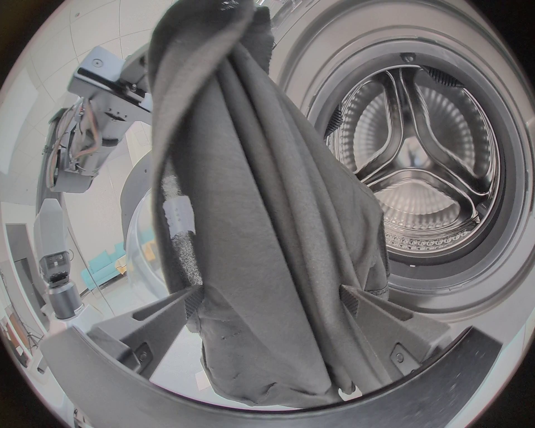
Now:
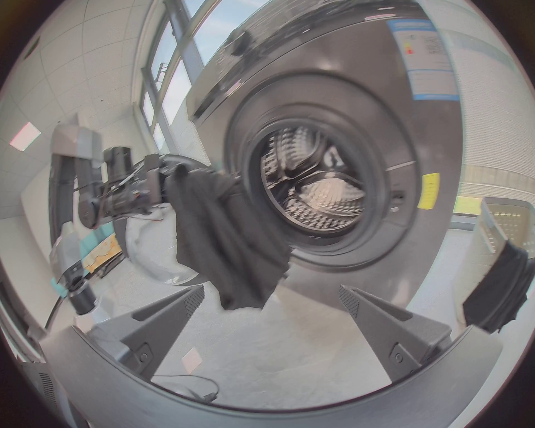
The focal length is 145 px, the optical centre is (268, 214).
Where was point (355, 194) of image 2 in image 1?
[441, 200]
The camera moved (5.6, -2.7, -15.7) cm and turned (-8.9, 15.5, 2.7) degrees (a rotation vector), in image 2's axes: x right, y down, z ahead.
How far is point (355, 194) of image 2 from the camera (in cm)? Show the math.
In image 1: (441, 200)
Lens distortion: too large to triangulate
Estimated depth ≈ 50.3 cm
